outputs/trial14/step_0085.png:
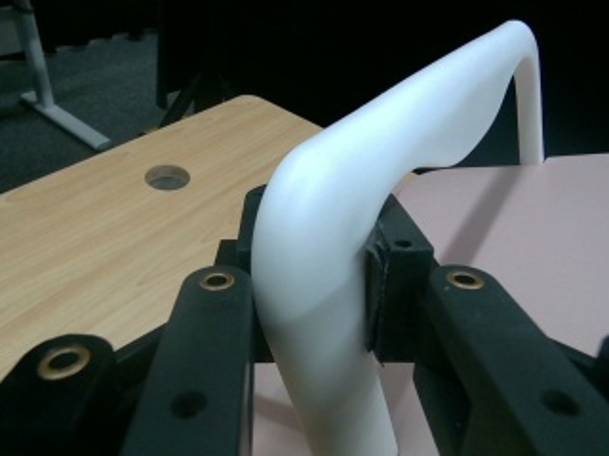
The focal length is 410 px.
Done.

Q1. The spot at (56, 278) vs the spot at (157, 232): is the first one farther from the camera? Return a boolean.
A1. false

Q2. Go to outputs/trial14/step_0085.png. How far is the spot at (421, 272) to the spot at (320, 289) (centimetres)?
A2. 2.0

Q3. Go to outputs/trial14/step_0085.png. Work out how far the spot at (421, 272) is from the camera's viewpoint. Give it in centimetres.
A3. 8.2

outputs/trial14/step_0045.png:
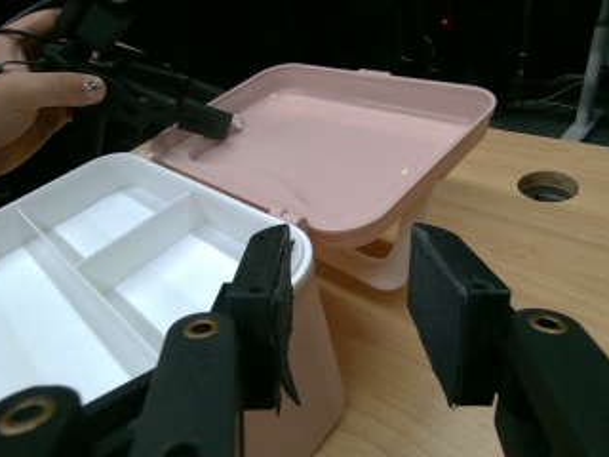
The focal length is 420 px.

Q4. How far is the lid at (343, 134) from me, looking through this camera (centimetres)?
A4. 30.4

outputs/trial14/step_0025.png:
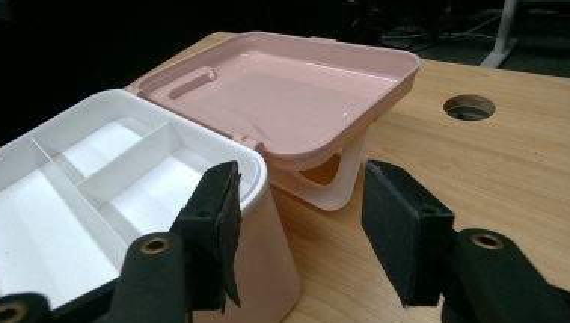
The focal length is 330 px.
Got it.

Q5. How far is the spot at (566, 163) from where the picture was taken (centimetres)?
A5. 28.8

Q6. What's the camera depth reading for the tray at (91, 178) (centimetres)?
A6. 19.9

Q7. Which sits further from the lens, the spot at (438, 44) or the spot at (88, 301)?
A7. spot at (438, 44)

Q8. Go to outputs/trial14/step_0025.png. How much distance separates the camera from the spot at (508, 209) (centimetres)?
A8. 26.8

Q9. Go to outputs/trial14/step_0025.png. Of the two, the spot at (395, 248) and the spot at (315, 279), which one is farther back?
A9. spot at (315, 279)

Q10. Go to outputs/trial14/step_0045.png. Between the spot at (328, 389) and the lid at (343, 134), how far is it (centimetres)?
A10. 17.7

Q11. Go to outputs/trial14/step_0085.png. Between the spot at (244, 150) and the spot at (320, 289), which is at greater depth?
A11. spot at (244, 150)

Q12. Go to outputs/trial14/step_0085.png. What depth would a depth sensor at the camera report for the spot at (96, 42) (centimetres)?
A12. 225.9

